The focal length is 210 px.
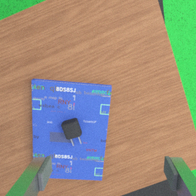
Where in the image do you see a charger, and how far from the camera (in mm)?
(71, 129), 323 mm

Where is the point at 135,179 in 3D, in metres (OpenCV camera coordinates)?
(0.071, 0.154, 0.389)

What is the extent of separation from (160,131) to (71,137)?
0.15 meters

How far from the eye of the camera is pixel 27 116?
0.35 metres

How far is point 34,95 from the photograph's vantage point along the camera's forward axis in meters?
0.33

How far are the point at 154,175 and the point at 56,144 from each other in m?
0.19

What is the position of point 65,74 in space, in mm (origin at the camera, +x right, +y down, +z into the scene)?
(-50, -36, 325)

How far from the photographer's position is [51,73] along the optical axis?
1.066 feet

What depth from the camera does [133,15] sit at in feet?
0.97

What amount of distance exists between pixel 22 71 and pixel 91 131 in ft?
0.47

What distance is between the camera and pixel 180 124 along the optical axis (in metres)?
0.35

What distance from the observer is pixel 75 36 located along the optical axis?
307 mm

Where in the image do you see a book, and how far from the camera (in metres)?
[62, 107], 0.332 metres

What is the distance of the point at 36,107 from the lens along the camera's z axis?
331mm

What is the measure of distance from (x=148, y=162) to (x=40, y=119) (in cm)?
20.5

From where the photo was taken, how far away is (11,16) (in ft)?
0.98

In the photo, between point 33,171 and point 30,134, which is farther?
point 30,134
